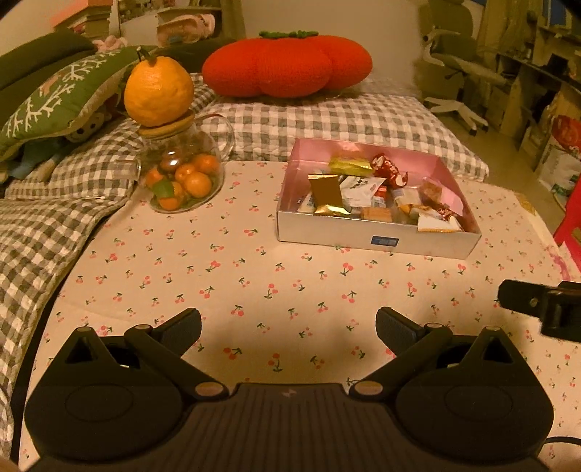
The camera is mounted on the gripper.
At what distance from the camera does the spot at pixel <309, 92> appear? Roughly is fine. 44 centimeters
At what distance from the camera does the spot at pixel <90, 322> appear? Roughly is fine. 24 centimeters
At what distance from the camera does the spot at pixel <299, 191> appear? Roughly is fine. 39 centimeters
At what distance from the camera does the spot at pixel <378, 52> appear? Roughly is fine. 166 centimeters
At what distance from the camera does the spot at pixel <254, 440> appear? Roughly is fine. 4 centimeters
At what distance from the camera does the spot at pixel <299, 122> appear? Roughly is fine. 43 centimeters
